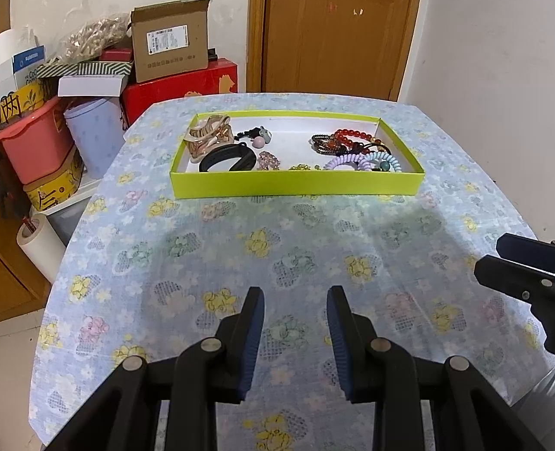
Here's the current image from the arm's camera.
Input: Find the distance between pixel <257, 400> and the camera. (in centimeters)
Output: Looks like 13.9 cm.
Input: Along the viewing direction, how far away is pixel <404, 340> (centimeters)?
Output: 16.7 cm from the camera.
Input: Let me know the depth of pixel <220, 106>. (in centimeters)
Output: Close to 44.6 cm.
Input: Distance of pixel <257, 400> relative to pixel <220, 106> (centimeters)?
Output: Best guess: 45.7 cm.
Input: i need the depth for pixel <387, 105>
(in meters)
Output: Its depth is about 0.502 m.
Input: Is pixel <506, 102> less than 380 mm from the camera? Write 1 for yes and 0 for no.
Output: 0
